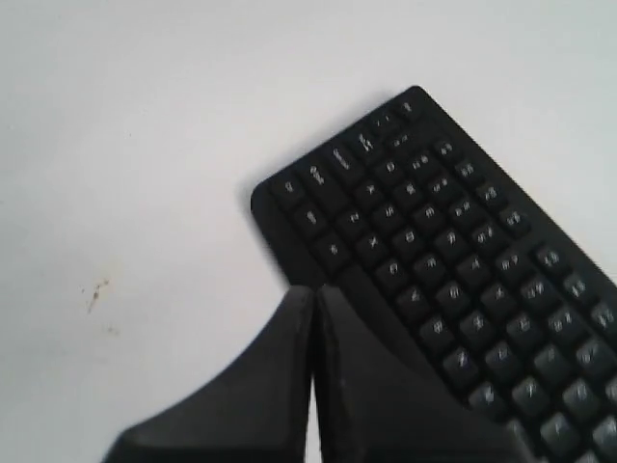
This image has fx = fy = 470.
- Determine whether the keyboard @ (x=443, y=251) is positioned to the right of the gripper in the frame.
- yes
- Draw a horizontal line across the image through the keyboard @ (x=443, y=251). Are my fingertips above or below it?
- below
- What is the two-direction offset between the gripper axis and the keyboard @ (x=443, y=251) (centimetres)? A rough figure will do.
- 8 cm to the right and 4 cm down
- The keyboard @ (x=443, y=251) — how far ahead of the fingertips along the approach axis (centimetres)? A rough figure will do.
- 14 cm
